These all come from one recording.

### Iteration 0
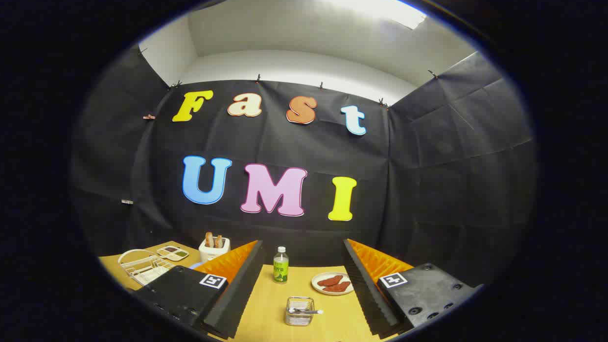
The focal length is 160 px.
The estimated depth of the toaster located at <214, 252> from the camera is 47 cm.
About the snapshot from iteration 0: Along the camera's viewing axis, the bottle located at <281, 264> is 50 cm out.

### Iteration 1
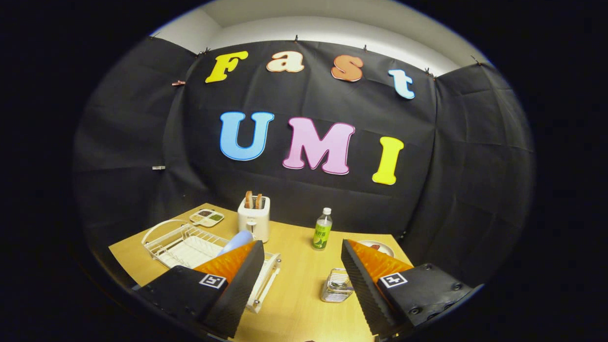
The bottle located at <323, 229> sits 56 cm from the camera.
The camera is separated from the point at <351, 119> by 78 cm.
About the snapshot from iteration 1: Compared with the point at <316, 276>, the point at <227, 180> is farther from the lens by 43 cm.

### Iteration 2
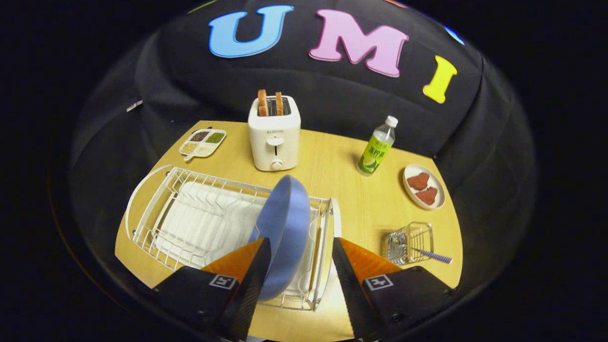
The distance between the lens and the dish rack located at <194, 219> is 30 cm.
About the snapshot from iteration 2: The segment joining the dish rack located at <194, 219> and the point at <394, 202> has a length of 54 cm.
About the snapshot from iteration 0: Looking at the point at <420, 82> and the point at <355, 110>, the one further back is the point at <420, 82>.

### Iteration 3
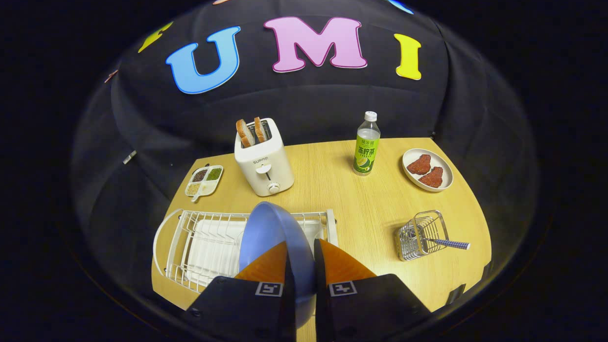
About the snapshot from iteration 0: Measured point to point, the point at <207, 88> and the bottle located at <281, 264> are 140 cm apart.
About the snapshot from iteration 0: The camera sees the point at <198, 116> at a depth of 86 cm.
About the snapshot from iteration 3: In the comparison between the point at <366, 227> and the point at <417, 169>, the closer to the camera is the point at <366, 227>.
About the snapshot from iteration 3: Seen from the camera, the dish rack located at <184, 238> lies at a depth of 34 cm.
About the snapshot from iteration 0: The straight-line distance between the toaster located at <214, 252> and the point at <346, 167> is 86 cm.
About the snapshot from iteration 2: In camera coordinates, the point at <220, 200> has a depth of 35 cm.
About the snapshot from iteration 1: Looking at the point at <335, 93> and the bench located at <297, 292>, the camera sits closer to the bench located at <297, 292>.
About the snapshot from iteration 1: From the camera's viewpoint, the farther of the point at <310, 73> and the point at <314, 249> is the point at <310, 73>.
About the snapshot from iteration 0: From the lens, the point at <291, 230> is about 81 cm away.
